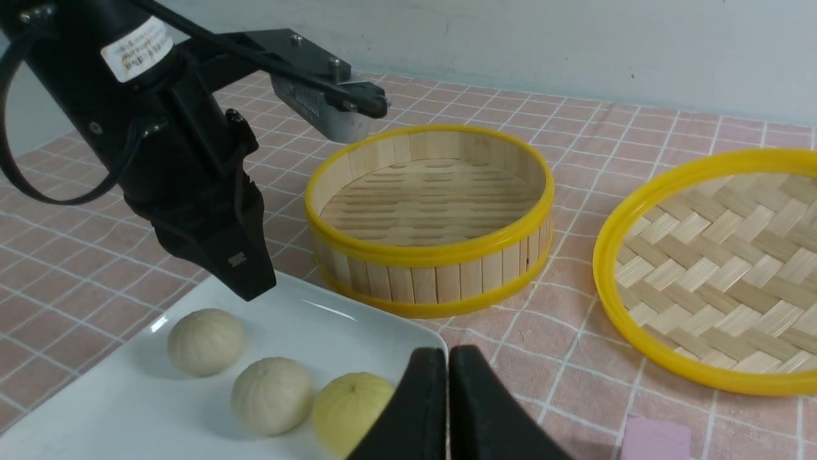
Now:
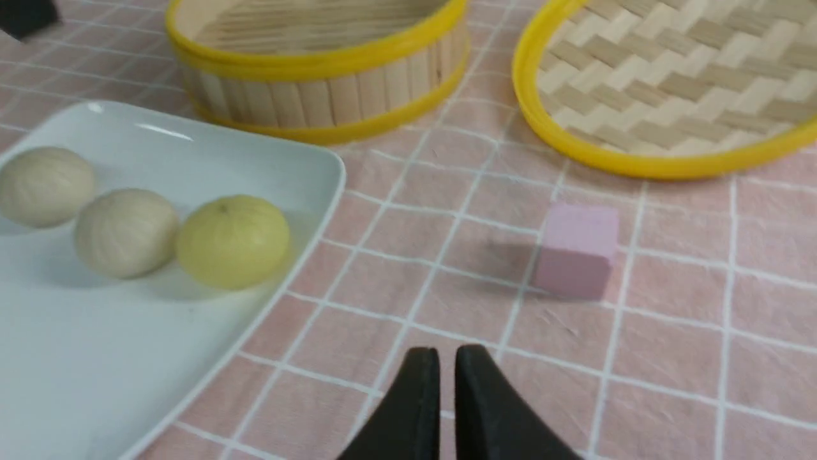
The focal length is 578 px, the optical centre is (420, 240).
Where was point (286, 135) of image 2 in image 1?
[397, 307]
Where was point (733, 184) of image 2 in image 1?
[799, 403]
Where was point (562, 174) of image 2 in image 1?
[639, 372]
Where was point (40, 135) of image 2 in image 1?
[202, 289]
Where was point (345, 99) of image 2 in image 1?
[450, 284]
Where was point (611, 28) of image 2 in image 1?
[682, 229]
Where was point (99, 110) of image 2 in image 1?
hidden
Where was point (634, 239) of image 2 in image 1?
[705, 453]
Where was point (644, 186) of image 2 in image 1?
[715, 396]
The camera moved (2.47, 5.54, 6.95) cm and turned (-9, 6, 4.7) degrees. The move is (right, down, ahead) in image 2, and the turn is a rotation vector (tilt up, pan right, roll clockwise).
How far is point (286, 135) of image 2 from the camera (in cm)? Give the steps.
In image 1: (397, 307)
Lens distortion: small
Without the rotation = (397, 307) rotated by (9, -6, -4.7) degrees = (338, 220)
Shift in y = 220 − 135 = 85 px
Pixels from centre = 220 − 240 = -20 px
Depth = (focal length × move down − pixels from centre × move ahead) ÷ shift = (578 × 5.54 − (-20) × 6.95) ÷ 85 = (3202.12 − (-139)) ÷ 85 = 3341.12 ÷ 85 = 39.3 cm
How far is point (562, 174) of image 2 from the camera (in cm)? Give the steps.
In image 1: (639, 372)
Lens distortion: small
Without the rotation = (639, 372) rotated by (9, -6, -4.7) degrees = (574, 261)
Shift in y = 261 − 174 = 87 px
Pixels from centre = 261 − 240 = 21 px
Depth = (focal length × move down − pixels from centre × move ahead) ÷ shift = (578 × 5.54 − 21 × 6.95) ÷ 87 = (3202.12 − 145.95) ÷ 87 = 3056.17 ÷ 87 = 35.1 cm
